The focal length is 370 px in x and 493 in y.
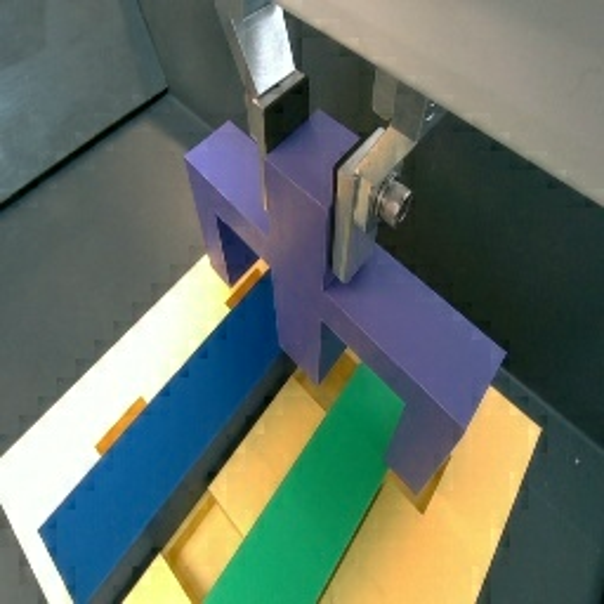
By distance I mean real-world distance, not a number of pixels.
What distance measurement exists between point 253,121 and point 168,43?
1.189 ft

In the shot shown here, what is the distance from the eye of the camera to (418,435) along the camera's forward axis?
145 mm

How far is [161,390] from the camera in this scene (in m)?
0.198

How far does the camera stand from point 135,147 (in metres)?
0.412

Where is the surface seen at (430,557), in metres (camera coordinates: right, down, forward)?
(0.070, 0.100, 0.189)

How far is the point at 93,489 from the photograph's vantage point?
17.5 centimetres

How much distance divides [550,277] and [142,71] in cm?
44.8

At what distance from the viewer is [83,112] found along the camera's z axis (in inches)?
15.93

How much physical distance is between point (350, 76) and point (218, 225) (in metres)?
0.165

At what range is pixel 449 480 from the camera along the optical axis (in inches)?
8.16

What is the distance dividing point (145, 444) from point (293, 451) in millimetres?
80

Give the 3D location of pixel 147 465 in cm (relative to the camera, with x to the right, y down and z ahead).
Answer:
(-7.3, 6.1, 18.0)

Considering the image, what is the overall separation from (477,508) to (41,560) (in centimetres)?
23.0

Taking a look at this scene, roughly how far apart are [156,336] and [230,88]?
0.744 feet

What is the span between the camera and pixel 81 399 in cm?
22.4

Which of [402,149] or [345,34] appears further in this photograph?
[402,149]

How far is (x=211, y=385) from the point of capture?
199mm

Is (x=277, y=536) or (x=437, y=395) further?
(x=277, y=536)

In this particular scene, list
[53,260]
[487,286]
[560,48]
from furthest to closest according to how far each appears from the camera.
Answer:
[53,260], [487,286], [560,48]

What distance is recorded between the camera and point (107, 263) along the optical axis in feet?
1.113

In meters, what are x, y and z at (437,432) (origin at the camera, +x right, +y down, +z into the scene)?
(0.052, 0.036, 0.134)

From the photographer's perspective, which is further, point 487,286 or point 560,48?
point 487,286

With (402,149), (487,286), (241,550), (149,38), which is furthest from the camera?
(149,38)
